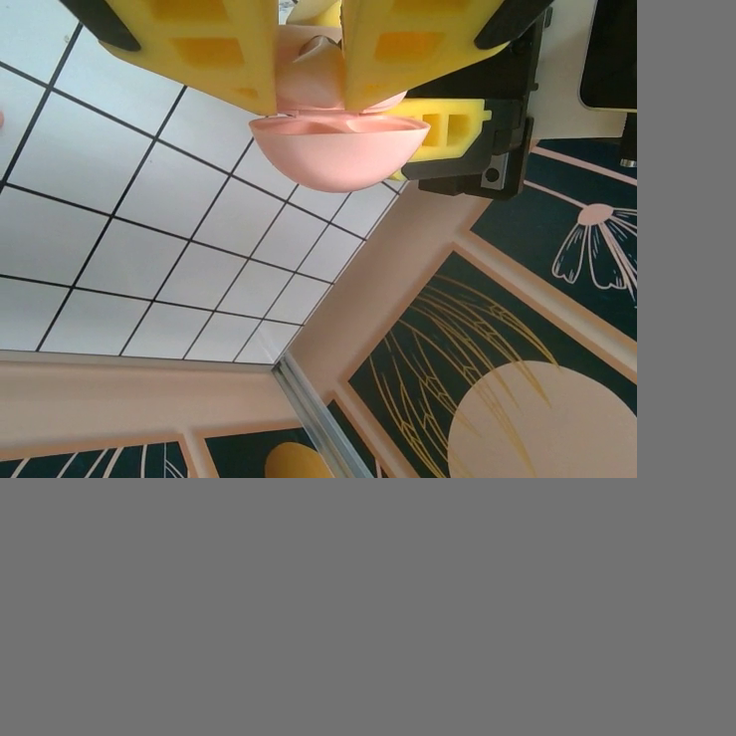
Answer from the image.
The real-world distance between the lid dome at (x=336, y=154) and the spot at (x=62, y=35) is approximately 35 cm.
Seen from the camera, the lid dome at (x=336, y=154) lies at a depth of 9 cm.
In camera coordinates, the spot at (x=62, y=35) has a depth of 33 cm.
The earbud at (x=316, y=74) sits 8 cm from the camera.
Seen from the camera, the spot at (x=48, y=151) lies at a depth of 37 cm.
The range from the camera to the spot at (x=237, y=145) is 47 cm.
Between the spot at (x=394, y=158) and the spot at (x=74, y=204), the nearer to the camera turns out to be the spot at (x=394, y=158).
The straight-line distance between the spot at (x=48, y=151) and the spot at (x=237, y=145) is 19 cm.
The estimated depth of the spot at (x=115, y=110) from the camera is 38 cm.
